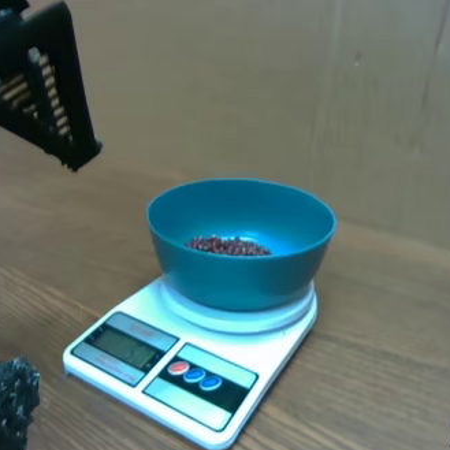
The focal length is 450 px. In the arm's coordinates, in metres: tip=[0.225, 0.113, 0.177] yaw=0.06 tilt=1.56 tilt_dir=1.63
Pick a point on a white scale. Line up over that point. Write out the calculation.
White scale: at (183, 359)
Spot straight below the gripper: below the image
Gap right in the image ~ -0.041 m
Gap up in the image ~ 0.194 m
Image right, in the arm's axes = (cos(yaw), sin(yaw)) = (cos(0.06), sin(0.06)) = (0.998, 0.060)
Image up, in the arm's axes = (-sin(yaw), cos(yaw)) = (-0.060, 0.998)
Move = gap right * image right + gap up * image up = -0.041 * (0.998, 0.060) + 0.194 * (-0.060, 0.998) = (-0.053, 0.191) m
Target = tip + move = (0.225, 0.113) + (-0.053, 0.191) = (0.172, 0.304) m
Distance to move = sqrt((-0.053)**2 + 0.191**2) = 0.198 m
Already lined up (within 0.02 m)? 0.198 >= 0.02, so no
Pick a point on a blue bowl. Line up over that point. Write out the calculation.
Blue bowl: at (268, 212)
Spot straight below the gripper: below the image
Gap right in the image ~ 0.023 m
Gap up in the image ~ 0.361 m
Image right, in the arm's axes = (cos(yaw), sin(yaw)) = (cos(0.06), sin(0.06)) = (0.998, 0.060)
Image up, in the arm's axes = (-sin(yaw), cos(yaw)) = (-0.060, 0.998)
Move = gap right * image right + gap up * image up = 0.023 * (0.998, 0.060) + 0.361 * (-0.060, 0.998) = (0.001, 0.362) m
Target = tip + move = (0.225, 0.113) + (0.001, 0.362) = (0.226, 0.475) m
Distance to move = sqrt(0.001**2 + 0.362**2) = 0.362 m
Already lined up (within 0.02 m)? 0.362 >= 0.02, so no
